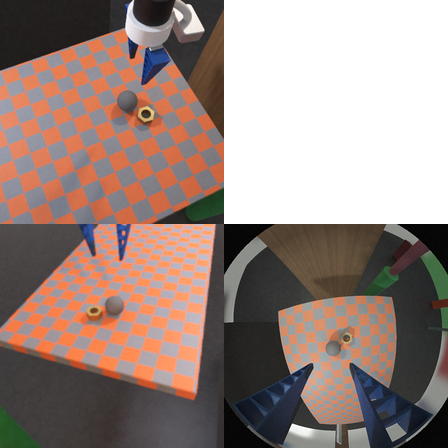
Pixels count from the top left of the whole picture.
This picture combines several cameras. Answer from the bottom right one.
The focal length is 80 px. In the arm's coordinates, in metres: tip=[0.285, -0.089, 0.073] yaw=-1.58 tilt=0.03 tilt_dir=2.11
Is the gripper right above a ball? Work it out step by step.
Ball: pixel (333, 348)
Going straight down, the gripper lands at: (334, 347)
Gap right in the image ≈ -0.003 m
Gap up in the image ≈ -0.002 m
Image right, in the arm's axes = (cos(yaw), sin(yaw)) = (cos(-1.58), sin(-1.58)) = (-0.009, -1.000)
Image up, in the arm's axes = (-sin(yaw), cos(yaw)) = (1.000, -0.009)
Move = gap right * image right + gap up * image up = -0.003 * (-0.009, -1.000) + (-0.002) * (1.000, -0.009) = (-0.002, 0.003) m
Goal = tip + move = (0.285, -0.089) + (-0.002, 0.003) = (0.283, -0.086) m
Distance to move = sqrt((-0.002)^2 + 0.003^2) = 0.004 m
Lined up (within 0.02 m)? 0.004 < 0.02, so yes
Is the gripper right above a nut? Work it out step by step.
Nut: pixel (348, 341)
Going straight down, the gripper lands at: (334, 347)
Gap right in the image ≈ 0.046 m
Gap up in the image ≈ 0.011 m
Image right, in the arm's axes = (cos(yaw), sin(yaw)) = (cos(-1.58), sin(-1.58)) = (-0.009, -1.000)
Image up, in the arm's axes = (-sin(yaw), cos(yaw)) = (1.000, -0.009)
Move = gap right * image right + gap up * image up = 0.046 * (-0.009, -1.000) + 0.011 * (1.000, -0.009) = (0.011, -0.046) m
Goal = tip + move = (0.285, -0.089) + (0.011, -0.046) = (0.296, -0.135) m
Distance to move = sqrt(0.011^2 + (-0.046)^2) = 0.047 m
Lined up (within 0.02 m)? 0.047 >= 0.02, so no
